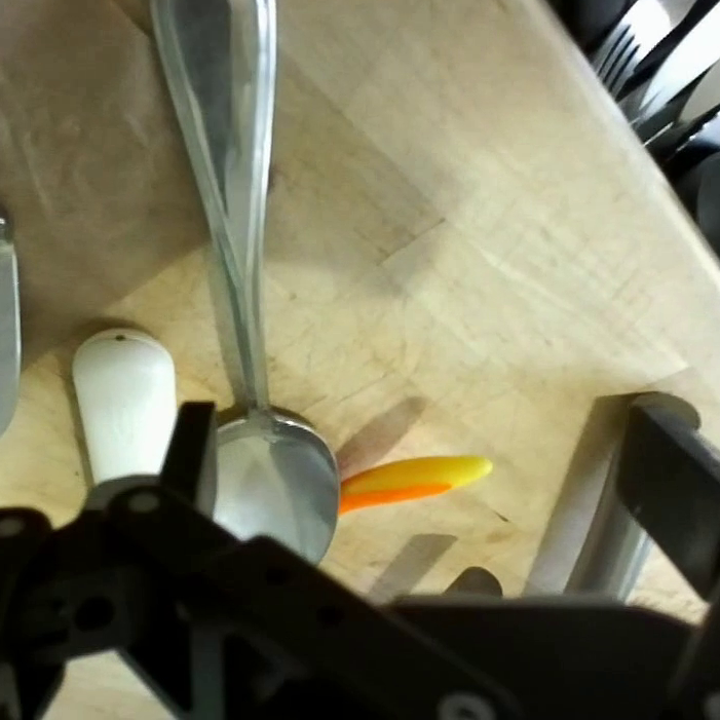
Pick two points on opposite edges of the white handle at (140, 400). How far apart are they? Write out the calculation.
Actual size ~ 3.0 cm
Edge pixels: (77, 411), (175, 395)
Apparent size = sqrt((175 - 77)**2 + (411 - 395)**2) = 99 px
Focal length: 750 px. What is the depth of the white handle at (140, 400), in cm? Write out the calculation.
Depth = focal length * actual size / apparent size = 750 * 3.0 / 99 = 22.7 cm
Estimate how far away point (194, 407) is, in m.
0.152
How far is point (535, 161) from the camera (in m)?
0.184
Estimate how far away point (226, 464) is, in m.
0.250
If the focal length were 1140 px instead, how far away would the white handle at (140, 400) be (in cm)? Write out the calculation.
Depth = focal length * actual size / apparent size = 1140 * 3.0 / 99 = 34.5 cm
